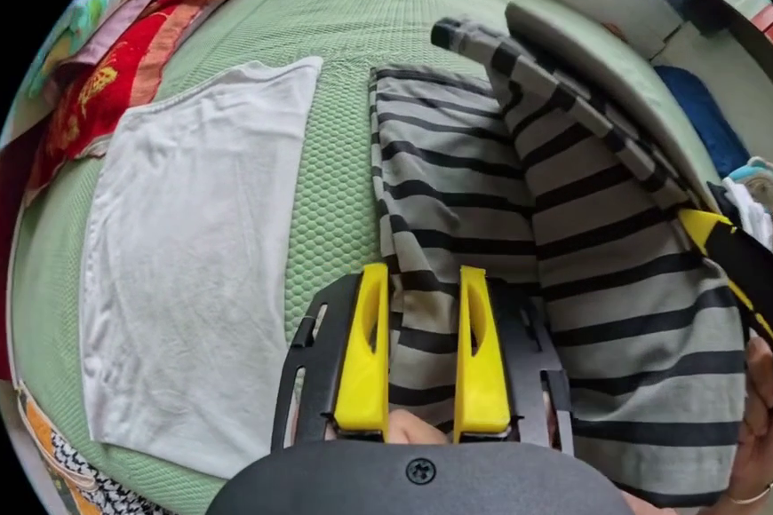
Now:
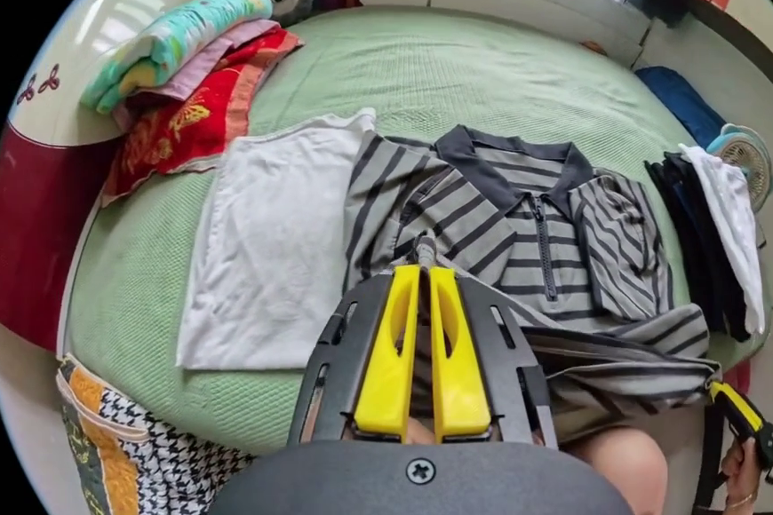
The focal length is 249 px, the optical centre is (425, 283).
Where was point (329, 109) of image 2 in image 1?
[258, 54]
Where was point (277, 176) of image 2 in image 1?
[161, 168]
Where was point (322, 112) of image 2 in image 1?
[247, 58]
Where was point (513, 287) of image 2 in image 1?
hidden
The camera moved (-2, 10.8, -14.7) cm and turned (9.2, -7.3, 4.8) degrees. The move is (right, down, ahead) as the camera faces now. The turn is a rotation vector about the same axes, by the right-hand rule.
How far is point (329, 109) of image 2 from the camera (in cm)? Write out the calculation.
Match in image 1: (258, 54)
Lens distortion: too large to triangulate
Depth by eye ≈ 42.6 cm
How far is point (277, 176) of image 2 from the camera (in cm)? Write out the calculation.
Match in image 1: (161, 168)
Lens distortion: too large to triangulate
Depth by eye ≈ 34.7 cm
